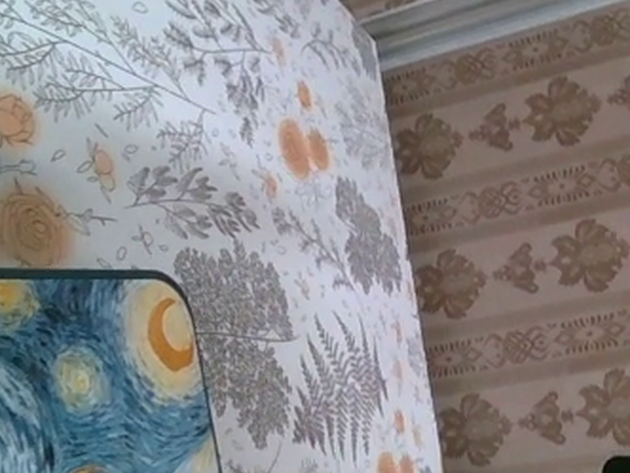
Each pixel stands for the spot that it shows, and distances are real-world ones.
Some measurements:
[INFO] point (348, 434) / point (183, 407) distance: 11.3 in
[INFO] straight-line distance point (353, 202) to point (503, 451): 10.9 in
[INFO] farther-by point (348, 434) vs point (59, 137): 6.7 in
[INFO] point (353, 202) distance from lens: 22.7 in
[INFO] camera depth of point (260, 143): 17.9 in
